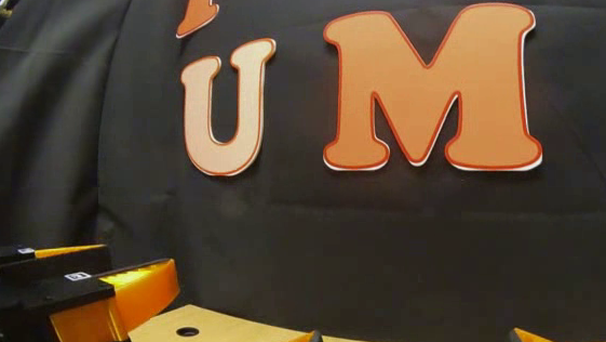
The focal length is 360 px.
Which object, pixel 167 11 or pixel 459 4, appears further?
pixel 167 11

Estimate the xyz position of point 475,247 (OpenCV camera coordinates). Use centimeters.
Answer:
(25.6, 13.2, 46.1)

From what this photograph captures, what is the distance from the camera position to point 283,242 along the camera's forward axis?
0.642 meters

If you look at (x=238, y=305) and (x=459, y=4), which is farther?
(x=238, y=305)

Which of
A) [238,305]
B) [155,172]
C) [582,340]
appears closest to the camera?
[582,340]

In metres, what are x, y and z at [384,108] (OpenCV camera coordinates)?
(0.123, -0.111, 0.520)

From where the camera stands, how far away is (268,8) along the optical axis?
2.167ft

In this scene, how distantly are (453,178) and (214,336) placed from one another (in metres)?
0.577

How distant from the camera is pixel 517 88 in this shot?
409 millimetres

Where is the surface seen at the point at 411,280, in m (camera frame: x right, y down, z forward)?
(0.170, 0.206, 0.520)

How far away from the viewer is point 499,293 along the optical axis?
1.458 feet

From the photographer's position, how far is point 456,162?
1.525 ft

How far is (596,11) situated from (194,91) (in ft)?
2.665

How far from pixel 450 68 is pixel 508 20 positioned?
0.133 m

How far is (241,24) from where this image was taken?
69.7 cm

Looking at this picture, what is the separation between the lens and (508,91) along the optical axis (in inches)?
16.40

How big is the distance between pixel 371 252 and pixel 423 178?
16.9cm

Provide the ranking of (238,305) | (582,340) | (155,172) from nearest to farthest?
(582,340) → (238,305) → (155,172)

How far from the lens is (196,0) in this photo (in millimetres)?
799

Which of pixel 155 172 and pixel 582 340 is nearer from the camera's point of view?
pixel 582 340

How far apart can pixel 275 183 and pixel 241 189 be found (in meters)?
0.089

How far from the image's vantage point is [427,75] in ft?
1.575

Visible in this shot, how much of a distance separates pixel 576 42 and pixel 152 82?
3.059 ft
